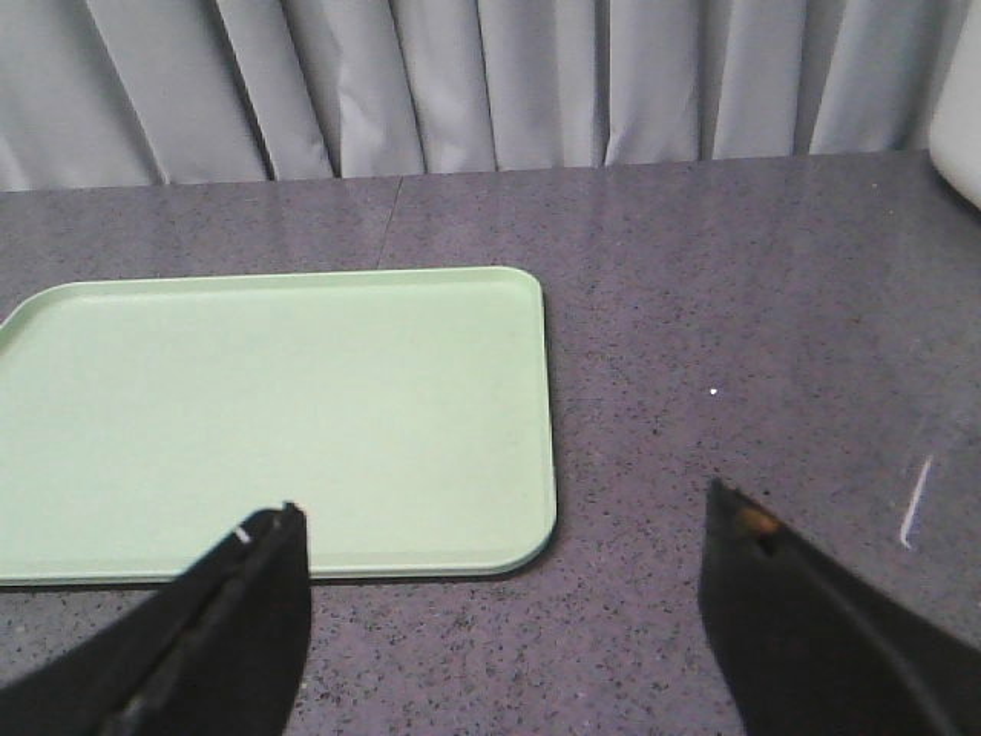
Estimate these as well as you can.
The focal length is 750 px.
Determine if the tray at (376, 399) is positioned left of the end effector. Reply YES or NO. YES.
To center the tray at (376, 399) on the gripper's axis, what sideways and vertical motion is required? Left 7.1 centimeters / down 11.6 centimeters.
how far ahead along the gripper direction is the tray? Around 31.7 centimeters.
